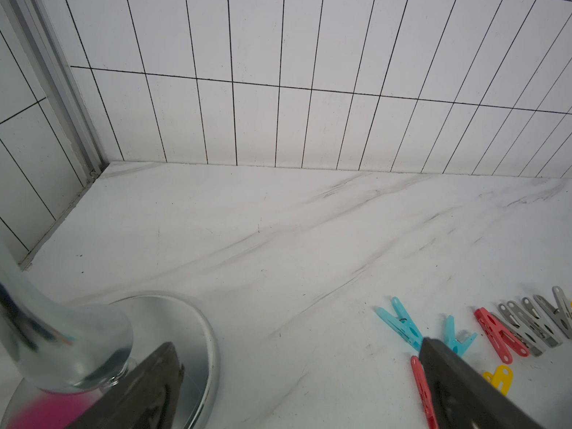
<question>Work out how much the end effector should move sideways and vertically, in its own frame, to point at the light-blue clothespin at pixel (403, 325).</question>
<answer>Right by 4.6in; down by 5.3in.</answer>
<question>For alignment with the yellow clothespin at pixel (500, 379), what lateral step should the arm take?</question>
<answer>Right by 7.9in.</answer>
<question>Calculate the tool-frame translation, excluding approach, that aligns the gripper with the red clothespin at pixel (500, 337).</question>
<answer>Right by 8.9in; down by 5.8in.</answer>
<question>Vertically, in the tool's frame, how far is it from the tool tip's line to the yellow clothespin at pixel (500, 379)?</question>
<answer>Down by 6.3in.</answer>
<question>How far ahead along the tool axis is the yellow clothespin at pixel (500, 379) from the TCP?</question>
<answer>3.2in.</answer>
